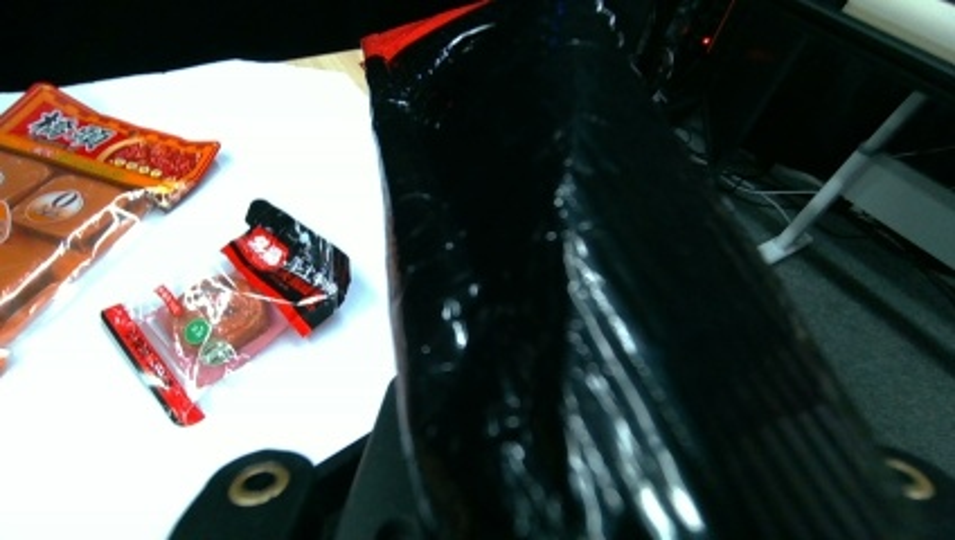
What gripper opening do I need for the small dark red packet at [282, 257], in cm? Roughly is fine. 6 centimetres
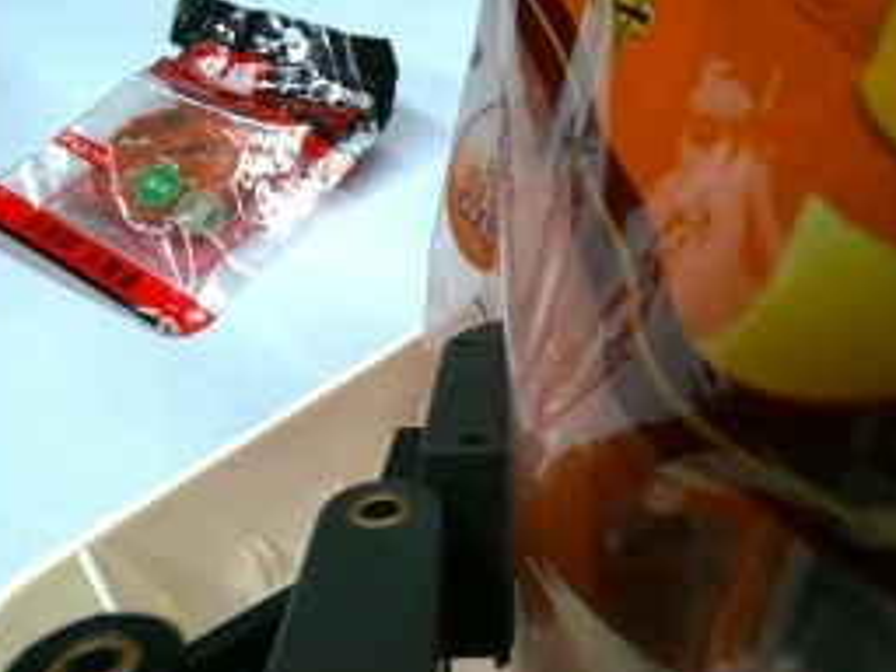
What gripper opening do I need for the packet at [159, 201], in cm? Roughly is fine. 9 centimetres
